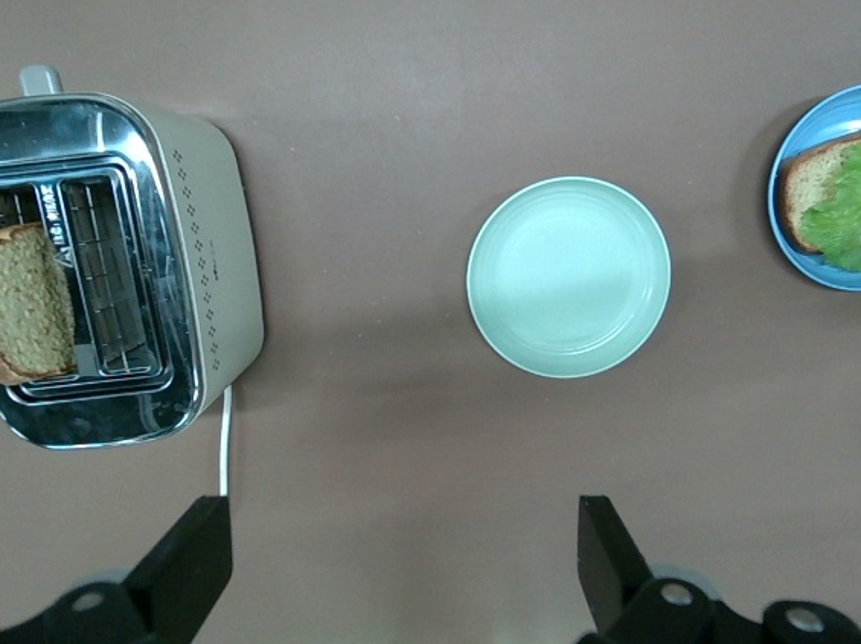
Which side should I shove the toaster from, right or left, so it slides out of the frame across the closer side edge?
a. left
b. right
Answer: b. right
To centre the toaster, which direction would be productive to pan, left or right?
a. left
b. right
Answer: a. left
